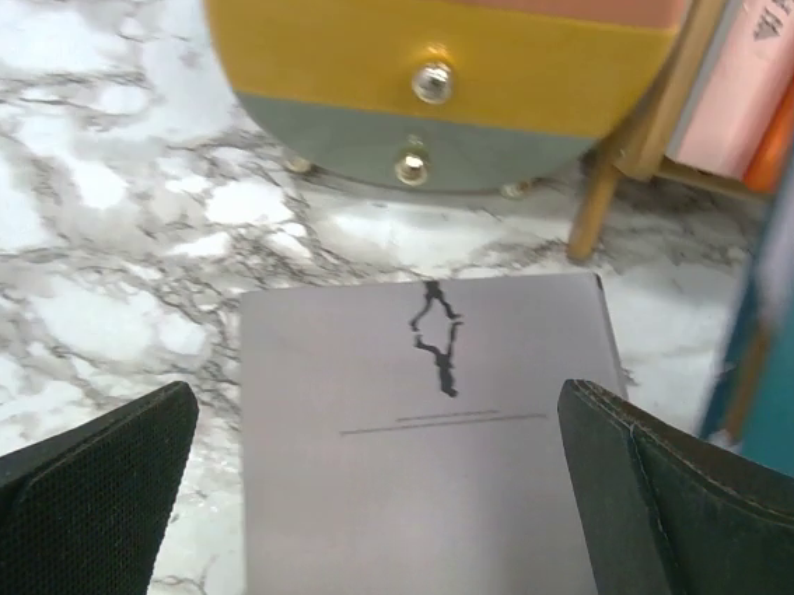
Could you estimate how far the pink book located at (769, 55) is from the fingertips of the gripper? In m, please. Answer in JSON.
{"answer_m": 0.259}
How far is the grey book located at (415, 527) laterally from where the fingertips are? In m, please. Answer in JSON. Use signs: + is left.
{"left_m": -0.011}
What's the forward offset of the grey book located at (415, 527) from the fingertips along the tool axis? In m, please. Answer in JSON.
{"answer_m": 0.013}
